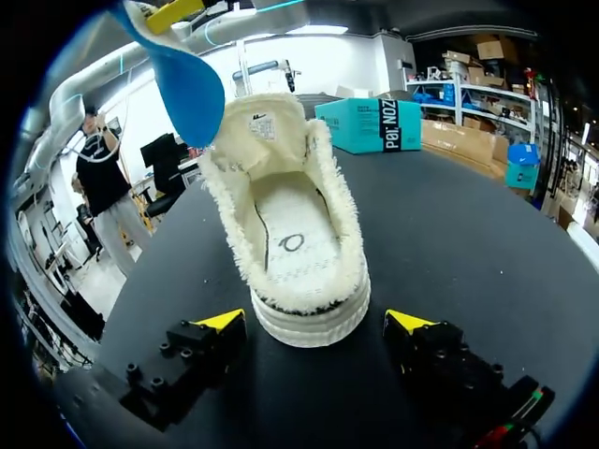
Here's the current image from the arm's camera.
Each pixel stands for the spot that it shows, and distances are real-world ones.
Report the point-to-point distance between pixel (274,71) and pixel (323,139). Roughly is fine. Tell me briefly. Somewhere around 210 centimetres.
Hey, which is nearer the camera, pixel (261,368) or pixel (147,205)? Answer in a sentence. The nearer one is pixel (261,368).
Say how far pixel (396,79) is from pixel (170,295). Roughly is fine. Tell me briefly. approx 413 centimetres
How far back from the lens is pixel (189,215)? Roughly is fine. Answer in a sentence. The depth is 30 centimetres.
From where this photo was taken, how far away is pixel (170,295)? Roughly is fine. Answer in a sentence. I'd estimate 15 centimetres.
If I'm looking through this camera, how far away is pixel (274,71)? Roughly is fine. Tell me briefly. 141 centimetres.
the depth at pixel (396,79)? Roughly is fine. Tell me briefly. Approximately 246 centimetres.
